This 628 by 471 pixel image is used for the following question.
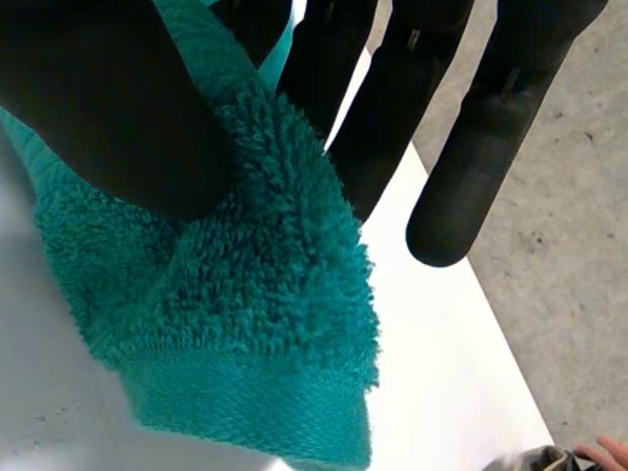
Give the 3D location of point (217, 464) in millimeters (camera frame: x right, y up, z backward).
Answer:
(-35, -84, -202)

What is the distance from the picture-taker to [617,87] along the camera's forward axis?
1.962ft

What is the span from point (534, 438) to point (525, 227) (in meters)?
0.22

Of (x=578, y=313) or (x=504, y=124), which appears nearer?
(x=504, y=124)

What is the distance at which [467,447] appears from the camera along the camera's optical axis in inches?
15.69

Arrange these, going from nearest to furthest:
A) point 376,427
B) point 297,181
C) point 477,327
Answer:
point 297,181, point 376,427, point 477,327

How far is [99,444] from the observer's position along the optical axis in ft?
0.55

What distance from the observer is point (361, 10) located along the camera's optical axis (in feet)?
0.47

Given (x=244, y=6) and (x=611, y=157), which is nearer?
(x=244, y=6)

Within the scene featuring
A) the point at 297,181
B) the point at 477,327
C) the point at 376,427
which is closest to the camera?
the point at 297,181

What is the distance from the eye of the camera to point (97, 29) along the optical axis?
0.06 meters

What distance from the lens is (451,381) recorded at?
1.415 ft

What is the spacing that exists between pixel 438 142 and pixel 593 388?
1.038ft

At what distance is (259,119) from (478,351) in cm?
47.2

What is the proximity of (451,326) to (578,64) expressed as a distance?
327 millimetres

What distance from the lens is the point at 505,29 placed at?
0.419ft

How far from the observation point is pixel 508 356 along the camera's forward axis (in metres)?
0.62

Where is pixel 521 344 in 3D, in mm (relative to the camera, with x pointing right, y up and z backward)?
(227, -120, -633)

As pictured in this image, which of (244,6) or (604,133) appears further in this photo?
(604,133)

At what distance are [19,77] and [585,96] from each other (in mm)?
647

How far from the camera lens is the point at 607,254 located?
597mm

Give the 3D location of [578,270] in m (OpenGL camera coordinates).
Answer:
(0.275, -0.037, -0.609)

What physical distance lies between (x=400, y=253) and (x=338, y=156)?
0.33 m
